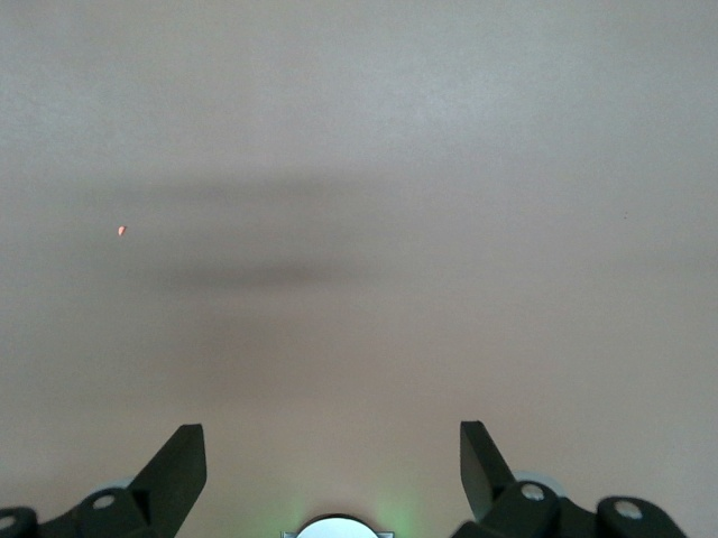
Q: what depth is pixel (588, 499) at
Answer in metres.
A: 0.687 metres.
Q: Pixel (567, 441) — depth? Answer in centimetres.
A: 65.3 centimetres.
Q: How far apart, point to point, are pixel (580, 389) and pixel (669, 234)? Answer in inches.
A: 9.6 inches.
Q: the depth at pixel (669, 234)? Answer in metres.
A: 0.557 metres.
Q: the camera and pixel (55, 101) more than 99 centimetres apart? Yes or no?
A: No.
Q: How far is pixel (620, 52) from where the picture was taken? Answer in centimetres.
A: 49.3 centimetres.
